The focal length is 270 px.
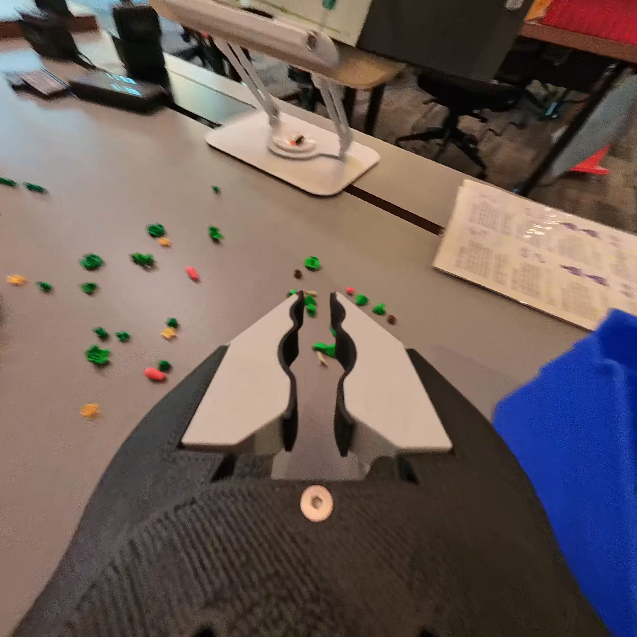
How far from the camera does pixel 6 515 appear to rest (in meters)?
0.142

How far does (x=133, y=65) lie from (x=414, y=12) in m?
0.568

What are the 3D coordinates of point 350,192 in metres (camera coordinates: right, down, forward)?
(0.043, -0.166, 0.352)

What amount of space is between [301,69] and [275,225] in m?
0.140

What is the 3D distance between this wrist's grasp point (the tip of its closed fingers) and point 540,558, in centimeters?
12.6

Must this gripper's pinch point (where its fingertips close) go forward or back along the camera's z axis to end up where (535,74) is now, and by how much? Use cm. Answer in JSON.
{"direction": "forward", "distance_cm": 97.0}

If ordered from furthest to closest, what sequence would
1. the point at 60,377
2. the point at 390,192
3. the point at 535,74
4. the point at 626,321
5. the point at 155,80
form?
the point at 535,74
the point at 155,80
the point at 390,192
the point at 60,377
the point at 626,321

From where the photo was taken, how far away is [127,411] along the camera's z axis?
0.580ft

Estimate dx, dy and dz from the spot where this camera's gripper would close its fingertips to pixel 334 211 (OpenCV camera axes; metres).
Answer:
(0.020, -0.116, 0.173)

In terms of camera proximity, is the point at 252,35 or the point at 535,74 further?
the point at 535,74

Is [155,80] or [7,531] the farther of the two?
[155,80]

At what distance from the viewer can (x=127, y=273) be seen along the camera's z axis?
0.241m

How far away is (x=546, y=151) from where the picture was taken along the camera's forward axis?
7.478 feet

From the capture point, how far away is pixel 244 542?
0.147 feet

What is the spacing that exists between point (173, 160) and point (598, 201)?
8.870 ft

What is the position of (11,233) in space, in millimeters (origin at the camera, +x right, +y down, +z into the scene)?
(-291, -80, 253)

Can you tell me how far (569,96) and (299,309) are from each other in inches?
174.69

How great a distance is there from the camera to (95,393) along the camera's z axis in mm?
181

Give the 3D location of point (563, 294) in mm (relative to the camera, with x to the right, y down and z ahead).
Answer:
(255, -25, 279)

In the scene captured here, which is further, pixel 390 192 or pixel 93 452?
pixel 390 192

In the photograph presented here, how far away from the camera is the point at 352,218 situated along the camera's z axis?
1.050 feet

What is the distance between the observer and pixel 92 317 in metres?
0.213

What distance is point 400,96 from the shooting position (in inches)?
105.75

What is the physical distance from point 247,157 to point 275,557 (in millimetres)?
426

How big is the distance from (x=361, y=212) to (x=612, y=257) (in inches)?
12.20

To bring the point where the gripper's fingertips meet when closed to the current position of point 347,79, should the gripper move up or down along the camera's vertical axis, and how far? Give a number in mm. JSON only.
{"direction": "up", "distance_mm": 189}

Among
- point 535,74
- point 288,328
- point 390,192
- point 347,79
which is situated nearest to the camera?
point 288,328
